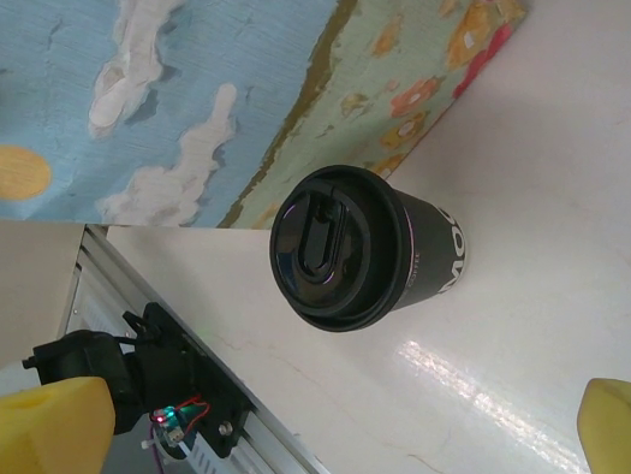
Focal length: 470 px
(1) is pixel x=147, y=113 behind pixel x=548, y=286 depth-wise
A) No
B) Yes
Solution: A) No
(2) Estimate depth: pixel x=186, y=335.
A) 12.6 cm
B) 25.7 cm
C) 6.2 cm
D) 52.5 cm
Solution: D) 52.5 cm
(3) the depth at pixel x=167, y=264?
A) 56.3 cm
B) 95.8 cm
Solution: A) 56.3 cm
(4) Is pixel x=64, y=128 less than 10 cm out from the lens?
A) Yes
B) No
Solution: B) No
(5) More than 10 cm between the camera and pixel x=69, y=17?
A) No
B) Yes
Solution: B) Yes
